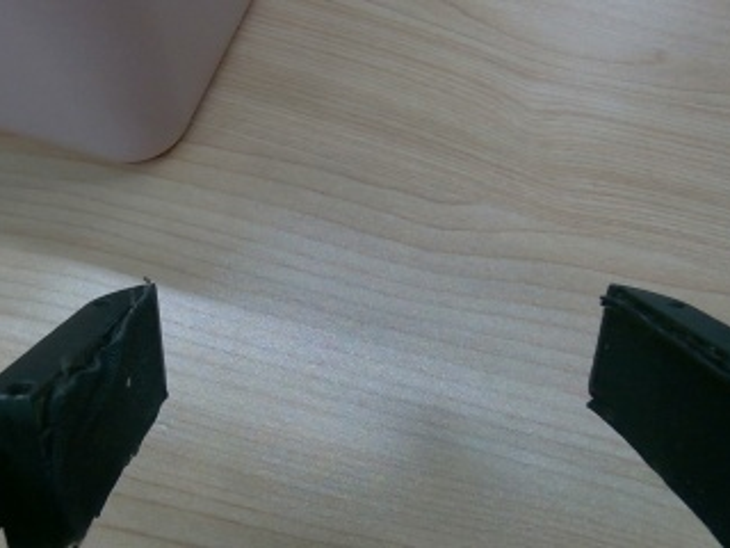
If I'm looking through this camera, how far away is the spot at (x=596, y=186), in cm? 18.1 cm
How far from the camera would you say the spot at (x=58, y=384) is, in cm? 6.0 cm
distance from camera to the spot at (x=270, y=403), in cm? 14.0 cm
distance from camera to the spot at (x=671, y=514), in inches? 5.6 in
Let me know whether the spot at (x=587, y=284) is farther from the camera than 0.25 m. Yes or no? No
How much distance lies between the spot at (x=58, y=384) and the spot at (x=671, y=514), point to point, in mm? 158 mm
